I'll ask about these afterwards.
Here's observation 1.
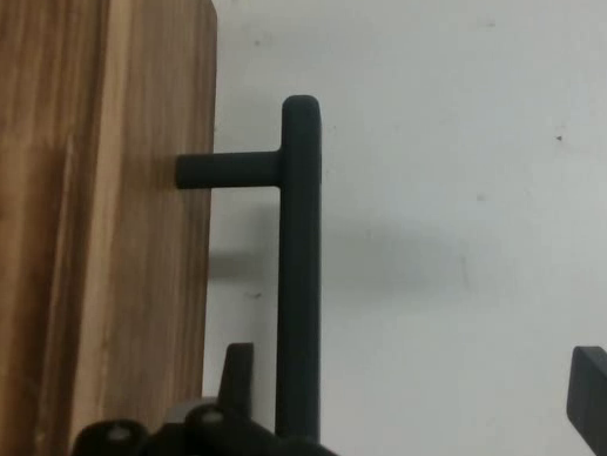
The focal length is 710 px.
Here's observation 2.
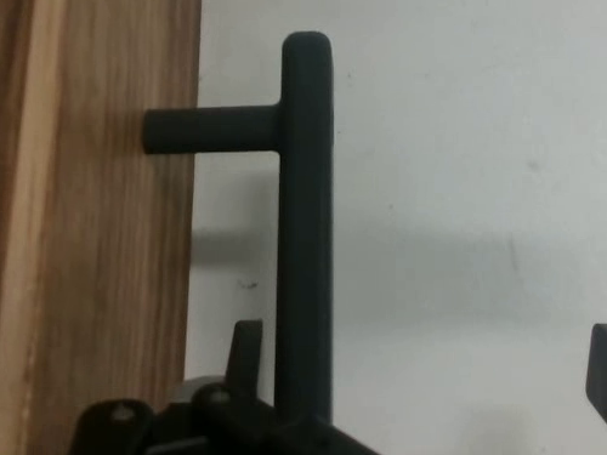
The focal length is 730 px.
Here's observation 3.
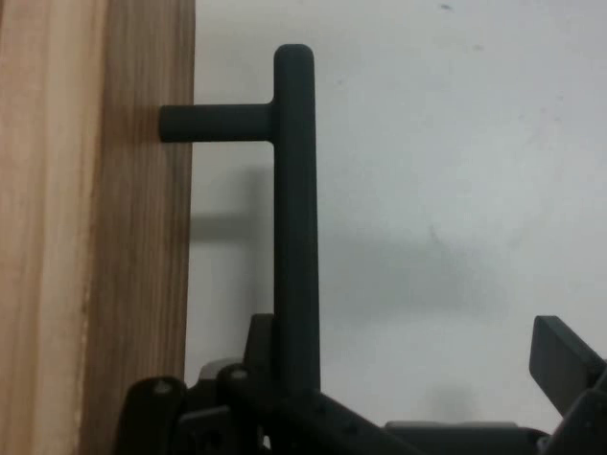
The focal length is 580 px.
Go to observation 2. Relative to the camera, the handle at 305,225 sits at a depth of 0.19 m.
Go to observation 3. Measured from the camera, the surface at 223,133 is 0.18 m away.
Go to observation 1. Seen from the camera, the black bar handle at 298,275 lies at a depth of 0.24 m.
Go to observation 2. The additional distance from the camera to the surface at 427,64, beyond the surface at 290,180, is 0.08 m.
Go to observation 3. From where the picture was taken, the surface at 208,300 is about 0.26 m away.
